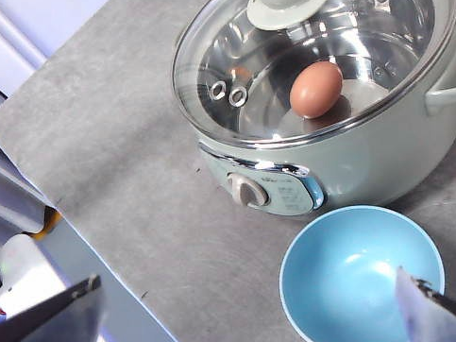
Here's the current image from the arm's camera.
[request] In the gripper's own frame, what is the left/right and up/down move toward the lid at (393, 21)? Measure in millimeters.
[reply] right 125 mm, up 87 mm
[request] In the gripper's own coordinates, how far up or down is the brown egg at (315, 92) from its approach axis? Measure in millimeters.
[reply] up 28 mm
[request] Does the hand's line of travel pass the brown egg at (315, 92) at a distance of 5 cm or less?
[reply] nope
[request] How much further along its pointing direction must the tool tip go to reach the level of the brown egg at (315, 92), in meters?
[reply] about 0.281 m
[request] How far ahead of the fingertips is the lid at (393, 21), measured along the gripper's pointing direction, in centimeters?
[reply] about 30.4 cm
